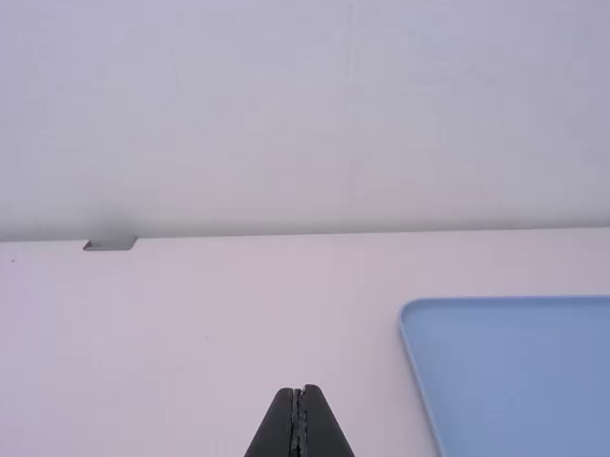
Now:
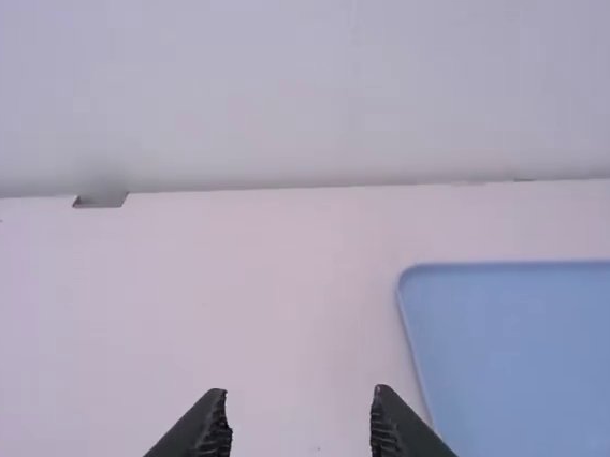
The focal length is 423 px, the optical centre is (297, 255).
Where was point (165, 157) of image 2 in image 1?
[174, 203]
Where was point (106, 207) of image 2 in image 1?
[115, 250]
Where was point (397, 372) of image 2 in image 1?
[402, 400]
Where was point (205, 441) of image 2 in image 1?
on the gripper
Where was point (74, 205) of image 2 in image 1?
[85, 248]
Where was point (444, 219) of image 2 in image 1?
[443, 260]
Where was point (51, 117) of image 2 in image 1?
[69, 165]
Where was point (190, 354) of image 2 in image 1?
[191, 383]
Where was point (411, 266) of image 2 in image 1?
[413, 300]
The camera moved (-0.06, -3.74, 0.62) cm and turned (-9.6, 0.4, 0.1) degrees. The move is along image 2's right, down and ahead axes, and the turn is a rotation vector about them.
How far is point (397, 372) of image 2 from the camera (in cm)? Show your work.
Match in image 1: (402, 400)
Lens distortion: small
Without the rotation = (402, 400) rotated by (9.6, -0.4, -0.1) degrees = (395, 324)
Shift in y = 324 − 372 = -48 px
Pixels from centre = 324 − 255 = 69 px
Depth = (focal length × move down − pixels from centre × move ahead) / shift = (423 × (-3.74) − 69 × 0.62) / (-48) = (-1582.02 − 42.78) / (-48) = -1624.8 / (-48) = 33.9 cm
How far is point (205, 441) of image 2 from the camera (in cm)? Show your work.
Match in image 1: it moves with the camera, so can't triangulate
Depth ≈ 7.3 cm
